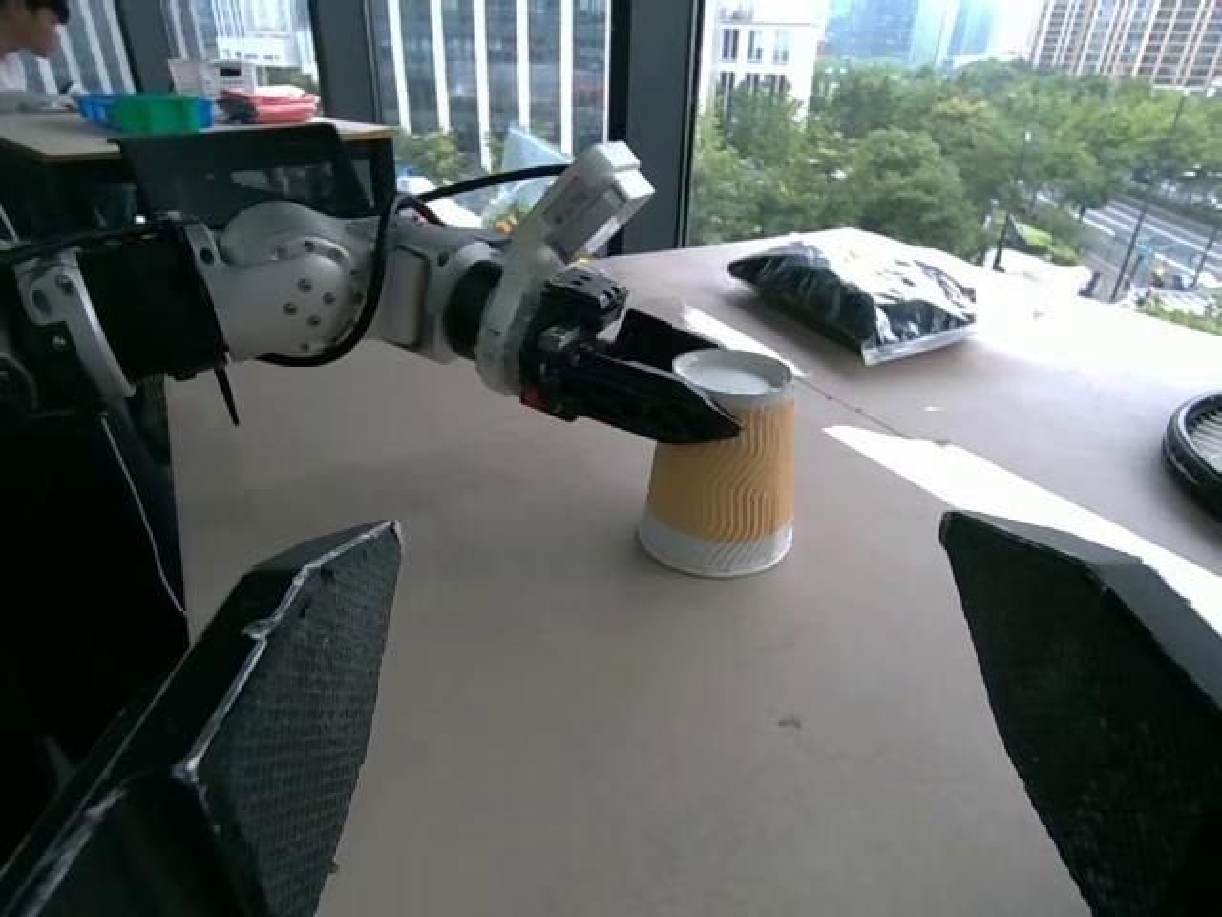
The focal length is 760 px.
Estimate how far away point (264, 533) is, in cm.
34.8
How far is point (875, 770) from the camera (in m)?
0.245
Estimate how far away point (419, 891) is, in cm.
20.8
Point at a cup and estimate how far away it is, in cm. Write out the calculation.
Position in the image: (718, 507)
Edges: (713, 576), (726, 349)
Span in the image = sqrt((726 - 713)**2 + (576 - 349)**2) = 227 px
True span ~ 9.8 cm
Depth = focal length * true span / span in the image = 760 * 9.8 / 227 = 32.8 cm
